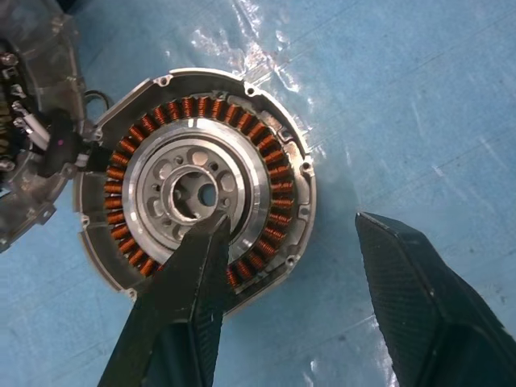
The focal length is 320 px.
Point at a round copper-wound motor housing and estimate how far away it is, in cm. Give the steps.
Position in the image: (201, 143)
Endpoints: (99, 172), (314, 202)
Apparent size = sqrt((314 - 99)^2 + (202 - 172)^2) = 217 px
Physical size ≈ 9.1 cm
Depth = focal length * physical size / apparent size = 320 * 9.1 / 217 = 13.4 cm
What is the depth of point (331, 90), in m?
0.157
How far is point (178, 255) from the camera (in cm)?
7.5
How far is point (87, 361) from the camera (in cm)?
17.7
